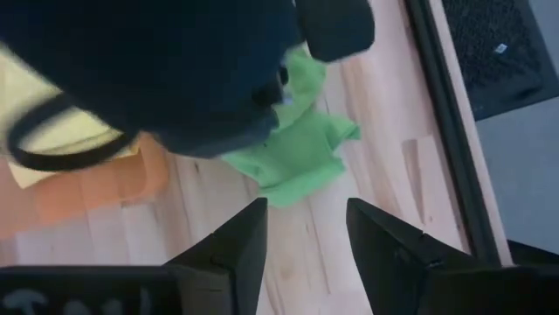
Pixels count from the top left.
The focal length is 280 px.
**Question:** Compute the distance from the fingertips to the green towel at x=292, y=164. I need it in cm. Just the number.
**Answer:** 22.6

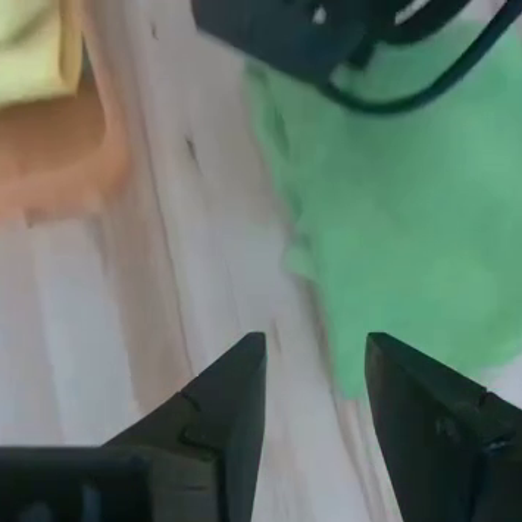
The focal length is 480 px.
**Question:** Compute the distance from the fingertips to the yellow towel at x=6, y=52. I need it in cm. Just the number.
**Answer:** 22.8

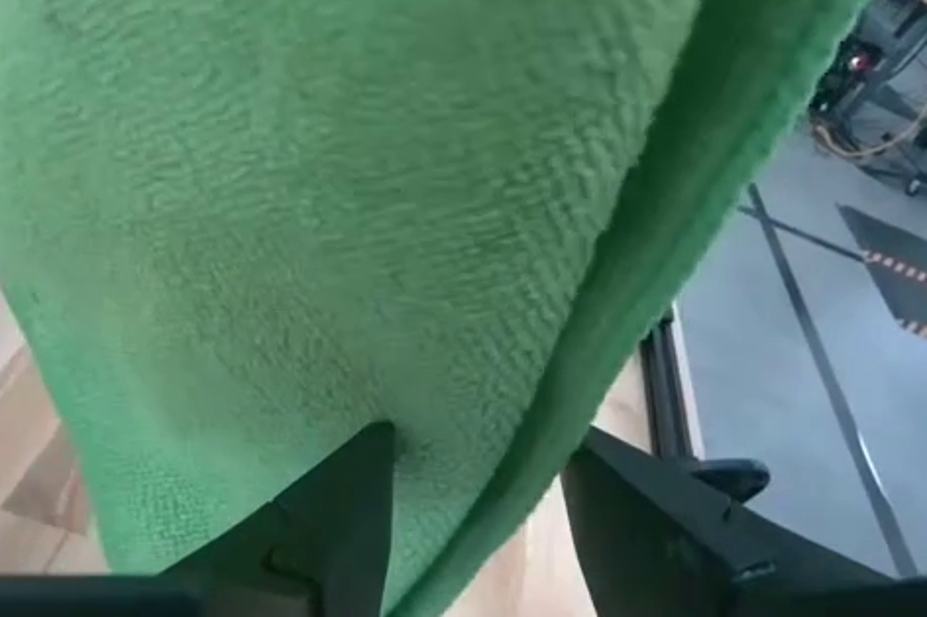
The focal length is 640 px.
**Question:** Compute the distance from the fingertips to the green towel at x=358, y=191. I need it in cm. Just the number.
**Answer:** 4.7

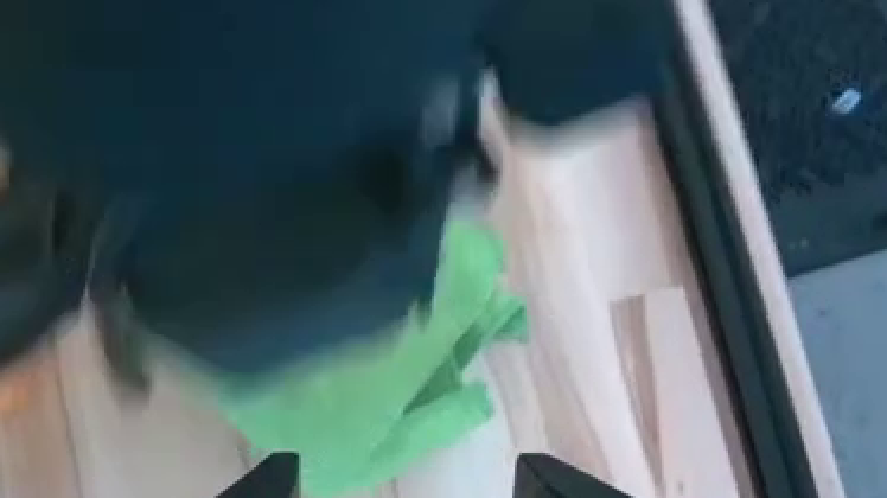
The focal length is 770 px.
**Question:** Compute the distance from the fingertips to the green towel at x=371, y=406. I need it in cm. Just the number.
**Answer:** 22.9

